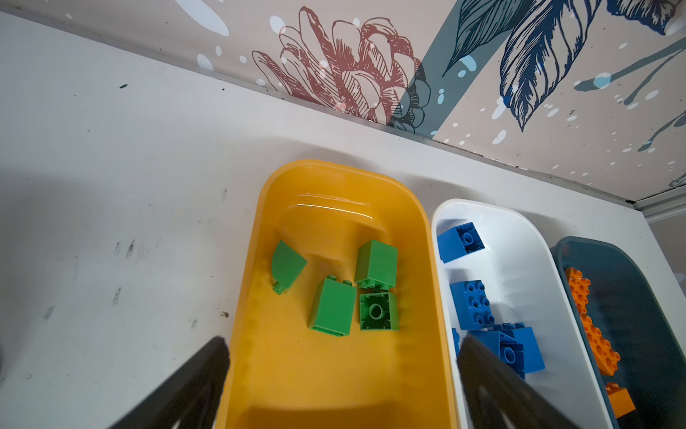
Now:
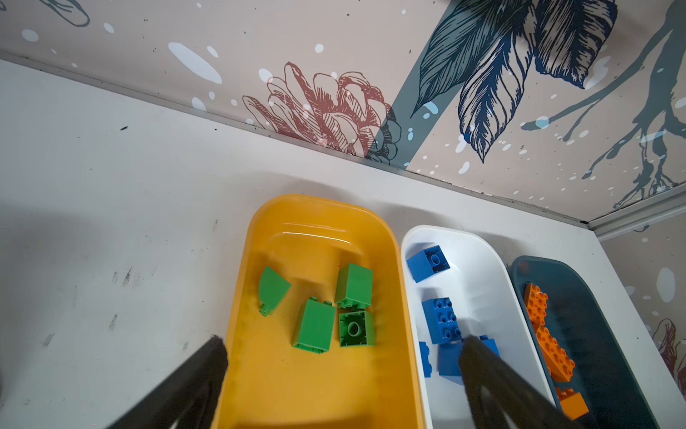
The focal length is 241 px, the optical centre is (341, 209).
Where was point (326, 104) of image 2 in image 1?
[346, 61]
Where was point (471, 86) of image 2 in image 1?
[521, 34]
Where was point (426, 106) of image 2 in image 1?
[462, 61]
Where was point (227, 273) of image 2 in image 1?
[237, 247]
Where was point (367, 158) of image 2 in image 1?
[389, 125]
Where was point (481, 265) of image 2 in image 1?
[520, 245]
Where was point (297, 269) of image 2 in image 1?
[314, 245]
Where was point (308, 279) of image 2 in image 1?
[326, 255]
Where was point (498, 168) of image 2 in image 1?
[539, 138]
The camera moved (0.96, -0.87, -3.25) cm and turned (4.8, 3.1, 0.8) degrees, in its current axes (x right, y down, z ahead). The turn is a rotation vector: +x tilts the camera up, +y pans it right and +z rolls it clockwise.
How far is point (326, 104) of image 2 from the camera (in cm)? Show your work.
In image 1: (346, 61)
Lens distortion: small, but non-square pixels can throw off triangulation
Estimated depth: about 37.4 cm
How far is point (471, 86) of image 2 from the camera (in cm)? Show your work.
In image 1: (521, 34)
Lens distortion: small, but non-square pixels can throw off triangulation
Estimated depth: about 35.5 cm
